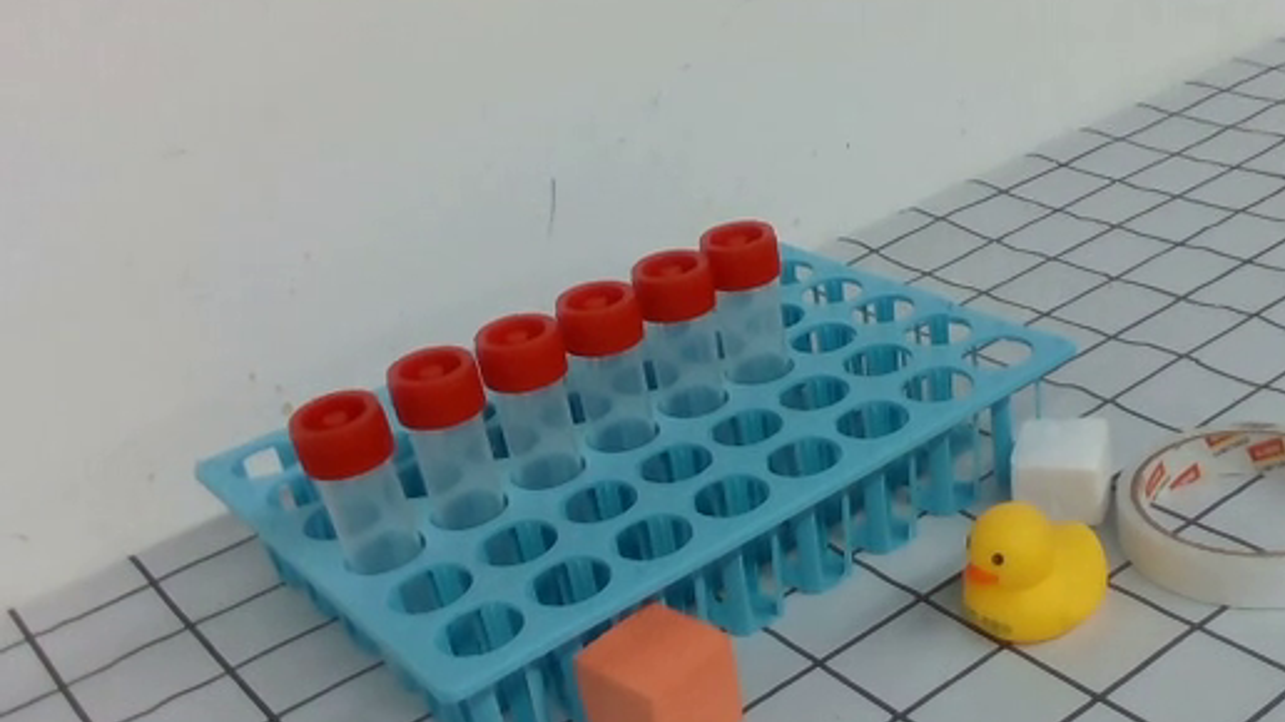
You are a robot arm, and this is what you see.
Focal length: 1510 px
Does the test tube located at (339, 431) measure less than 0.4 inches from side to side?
no
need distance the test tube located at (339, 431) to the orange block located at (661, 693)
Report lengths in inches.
Looks like 4.9 inches.
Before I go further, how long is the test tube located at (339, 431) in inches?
Looks like 2.2 inches.
